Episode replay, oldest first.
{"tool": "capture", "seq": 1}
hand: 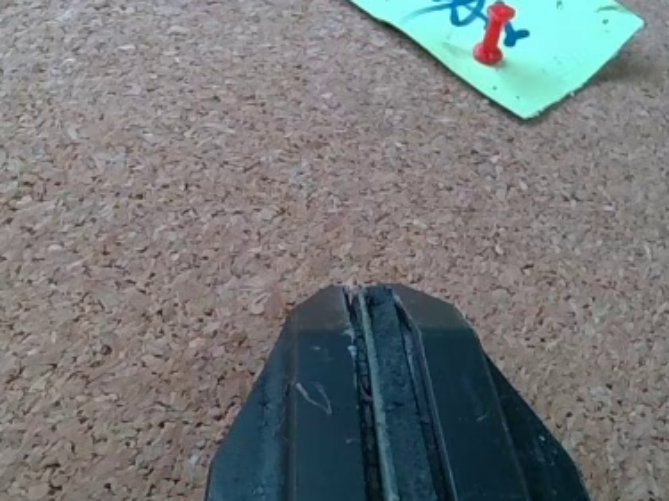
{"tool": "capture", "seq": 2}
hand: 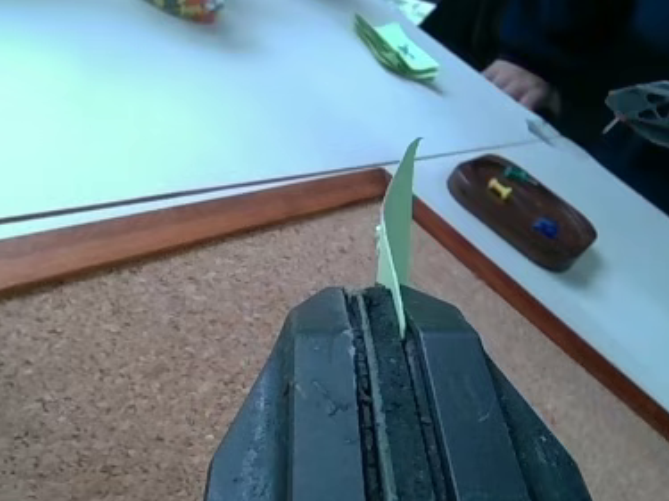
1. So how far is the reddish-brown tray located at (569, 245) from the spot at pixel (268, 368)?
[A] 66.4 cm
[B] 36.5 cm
B
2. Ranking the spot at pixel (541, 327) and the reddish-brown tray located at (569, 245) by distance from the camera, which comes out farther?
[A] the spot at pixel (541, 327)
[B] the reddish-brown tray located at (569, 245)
B
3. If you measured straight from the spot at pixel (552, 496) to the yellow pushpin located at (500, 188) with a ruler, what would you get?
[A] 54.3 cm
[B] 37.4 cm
B
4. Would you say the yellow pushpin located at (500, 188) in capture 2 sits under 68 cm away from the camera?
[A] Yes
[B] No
A
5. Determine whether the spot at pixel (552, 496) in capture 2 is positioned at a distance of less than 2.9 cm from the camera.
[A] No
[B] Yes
A
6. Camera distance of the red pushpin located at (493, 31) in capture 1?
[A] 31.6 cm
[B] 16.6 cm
B
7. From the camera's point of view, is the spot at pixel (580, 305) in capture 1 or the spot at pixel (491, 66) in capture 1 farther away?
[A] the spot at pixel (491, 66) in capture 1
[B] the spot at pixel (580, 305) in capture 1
A
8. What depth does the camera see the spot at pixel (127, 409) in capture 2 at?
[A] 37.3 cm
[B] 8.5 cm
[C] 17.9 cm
C
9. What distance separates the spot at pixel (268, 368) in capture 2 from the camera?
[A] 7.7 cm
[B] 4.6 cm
A
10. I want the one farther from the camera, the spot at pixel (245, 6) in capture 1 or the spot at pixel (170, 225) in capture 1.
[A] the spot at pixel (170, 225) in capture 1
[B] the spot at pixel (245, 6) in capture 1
B
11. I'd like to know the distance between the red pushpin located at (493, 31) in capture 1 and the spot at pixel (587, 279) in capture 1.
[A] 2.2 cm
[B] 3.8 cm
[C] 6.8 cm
C
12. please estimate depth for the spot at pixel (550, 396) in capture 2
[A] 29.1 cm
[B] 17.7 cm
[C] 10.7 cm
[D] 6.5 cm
A
